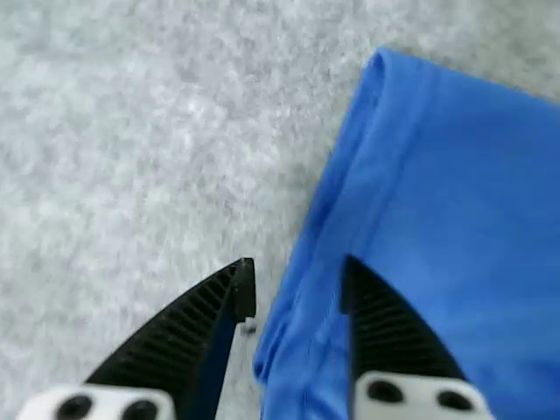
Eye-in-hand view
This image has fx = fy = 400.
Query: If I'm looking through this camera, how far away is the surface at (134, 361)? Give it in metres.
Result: 0.085 metres
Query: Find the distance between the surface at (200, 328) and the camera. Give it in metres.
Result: 0.095 metres
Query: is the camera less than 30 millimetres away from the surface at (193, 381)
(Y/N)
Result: N
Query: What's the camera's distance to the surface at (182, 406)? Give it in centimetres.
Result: 7.5 centimetres
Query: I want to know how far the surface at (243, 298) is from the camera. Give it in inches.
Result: 4.6 inches
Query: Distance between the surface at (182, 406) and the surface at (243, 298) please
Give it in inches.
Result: 1.7 inches
